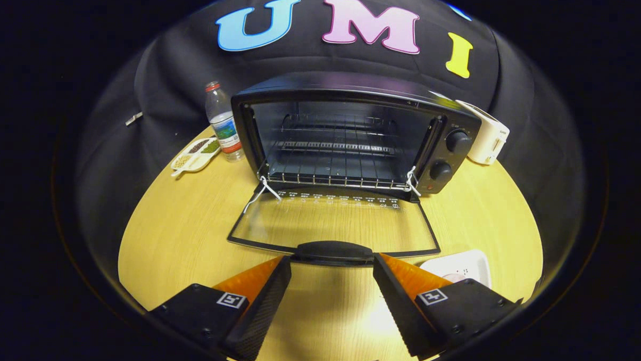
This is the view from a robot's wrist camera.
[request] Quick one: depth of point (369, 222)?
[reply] That's 0.263 metres.
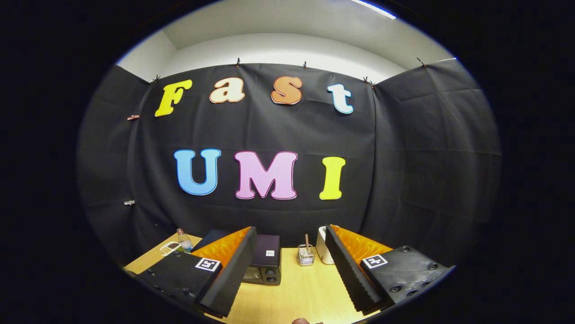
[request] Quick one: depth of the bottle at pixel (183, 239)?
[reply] That's 0.441 metres.
